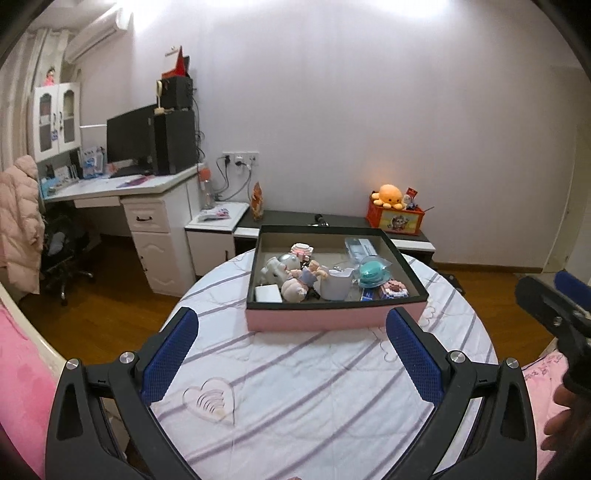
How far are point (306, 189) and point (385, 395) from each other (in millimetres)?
1327

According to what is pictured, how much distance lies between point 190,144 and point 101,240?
1.654 metres

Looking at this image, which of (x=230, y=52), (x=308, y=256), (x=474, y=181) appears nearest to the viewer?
(x=308, y=256)

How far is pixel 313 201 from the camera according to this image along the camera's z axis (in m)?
1.468

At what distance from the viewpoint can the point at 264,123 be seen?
124.4 cm

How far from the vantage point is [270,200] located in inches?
58.40

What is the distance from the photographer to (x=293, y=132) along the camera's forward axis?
1.260 metres

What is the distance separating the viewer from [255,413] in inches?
7.93

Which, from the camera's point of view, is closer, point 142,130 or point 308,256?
point 308,256

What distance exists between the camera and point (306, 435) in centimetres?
17.9

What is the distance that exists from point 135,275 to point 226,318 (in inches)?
61.18

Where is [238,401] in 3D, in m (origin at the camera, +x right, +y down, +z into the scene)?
(-0.060, 0.182, 0.213)

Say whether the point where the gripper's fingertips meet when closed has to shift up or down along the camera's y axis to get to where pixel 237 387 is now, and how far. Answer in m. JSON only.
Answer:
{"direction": "down", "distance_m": 0.138}

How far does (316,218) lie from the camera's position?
1362 millimetres

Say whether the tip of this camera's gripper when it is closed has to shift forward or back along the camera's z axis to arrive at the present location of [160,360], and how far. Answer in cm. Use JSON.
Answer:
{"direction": "back", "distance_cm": 6.3}

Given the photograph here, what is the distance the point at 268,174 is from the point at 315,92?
1.970 ft

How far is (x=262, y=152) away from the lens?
1.337 meters

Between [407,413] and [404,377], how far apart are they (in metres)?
0.056

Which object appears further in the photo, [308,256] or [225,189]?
[225,189]

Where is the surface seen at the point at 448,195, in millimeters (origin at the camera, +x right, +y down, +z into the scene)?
(1149, -349, 1338)

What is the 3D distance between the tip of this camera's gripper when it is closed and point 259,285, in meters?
0.279

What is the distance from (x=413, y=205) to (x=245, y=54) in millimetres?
1428

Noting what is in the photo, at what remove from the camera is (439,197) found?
135.5 centimetres

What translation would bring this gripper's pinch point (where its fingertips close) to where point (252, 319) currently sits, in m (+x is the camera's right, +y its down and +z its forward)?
(-0.052, 0.071, 0.170)

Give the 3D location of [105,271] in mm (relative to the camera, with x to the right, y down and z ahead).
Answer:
(-1533, 233, 1427)

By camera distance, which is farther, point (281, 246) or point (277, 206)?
point (277, 206)

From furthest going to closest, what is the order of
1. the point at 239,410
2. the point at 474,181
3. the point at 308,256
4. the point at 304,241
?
the point at 474,181 > the point at 304,241 > the point at 308,256 > the point at 239,410
